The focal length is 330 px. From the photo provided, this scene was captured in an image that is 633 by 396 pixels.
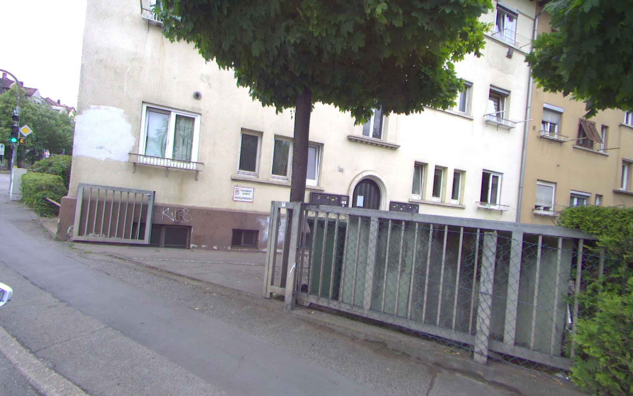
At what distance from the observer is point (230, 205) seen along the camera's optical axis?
25.9 feet

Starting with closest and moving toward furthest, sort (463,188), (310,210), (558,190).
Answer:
(310,210) → (463,188) → (558,190)

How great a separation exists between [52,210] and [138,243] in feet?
10.5

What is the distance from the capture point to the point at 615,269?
2.52 metres

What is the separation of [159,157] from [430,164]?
7876 millimetres

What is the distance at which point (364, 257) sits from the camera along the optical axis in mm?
3612

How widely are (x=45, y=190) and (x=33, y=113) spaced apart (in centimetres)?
6176

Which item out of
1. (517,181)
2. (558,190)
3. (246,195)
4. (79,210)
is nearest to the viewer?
(79,210)

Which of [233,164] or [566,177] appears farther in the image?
[566,177]

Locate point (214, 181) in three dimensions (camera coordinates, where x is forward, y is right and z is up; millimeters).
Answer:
(7690, -2453, 578)

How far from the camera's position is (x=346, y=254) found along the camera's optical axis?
3.64 meters

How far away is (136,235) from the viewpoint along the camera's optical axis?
277 inches

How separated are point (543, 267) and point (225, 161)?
21.9 ft

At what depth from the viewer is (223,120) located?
25.4ft

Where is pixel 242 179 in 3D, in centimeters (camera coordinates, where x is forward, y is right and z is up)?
(794, -185, 64)

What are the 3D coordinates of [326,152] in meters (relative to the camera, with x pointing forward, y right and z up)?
(8.91, 0.24, 1.43)

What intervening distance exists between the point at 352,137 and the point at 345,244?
5698 mm

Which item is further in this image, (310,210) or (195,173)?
(195,173)

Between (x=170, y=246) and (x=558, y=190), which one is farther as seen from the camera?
(x=558, y=190)

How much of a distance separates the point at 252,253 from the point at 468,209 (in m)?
7.68

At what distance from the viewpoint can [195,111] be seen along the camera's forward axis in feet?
24.5

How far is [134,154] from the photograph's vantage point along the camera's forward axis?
22.9 feet

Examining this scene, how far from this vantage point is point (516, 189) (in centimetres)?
1234
